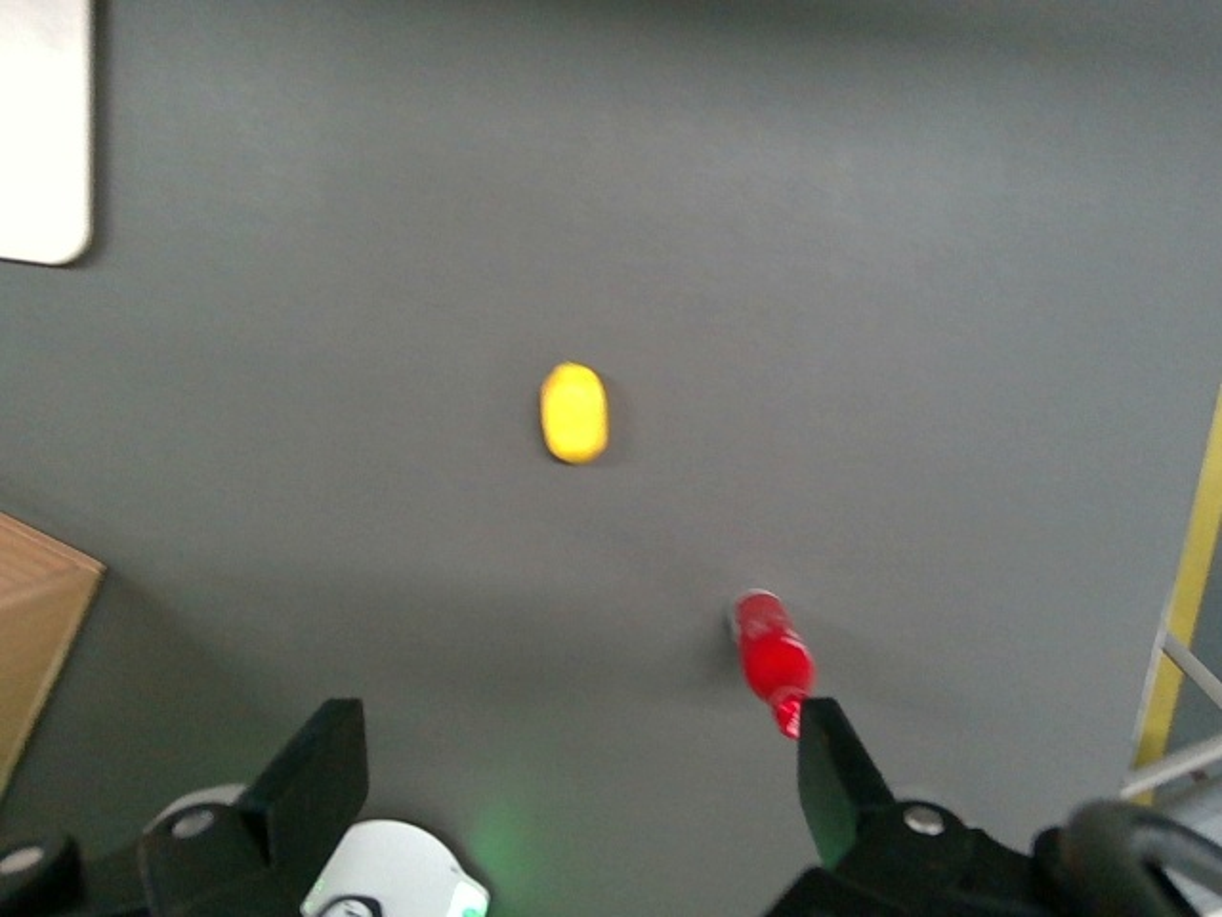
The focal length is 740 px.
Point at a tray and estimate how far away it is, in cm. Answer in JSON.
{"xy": [44, 130], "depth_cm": 60.4}
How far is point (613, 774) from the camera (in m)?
0.683
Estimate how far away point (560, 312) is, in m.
0.620
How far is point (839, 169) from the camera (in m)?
0.599
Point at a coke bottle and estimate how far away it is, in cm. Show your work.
Position in the image: (770, 660)
Endpoints: (747, 679), (805, 646)
Apparent span = sqrt((805 - 747)^2 + (679 - 646)^2) = 67 px
Actual span: about 5.0 cm
Distance = focal length * actual span / apparent span = 740 * 5.0 / 67 = 55.2 cm
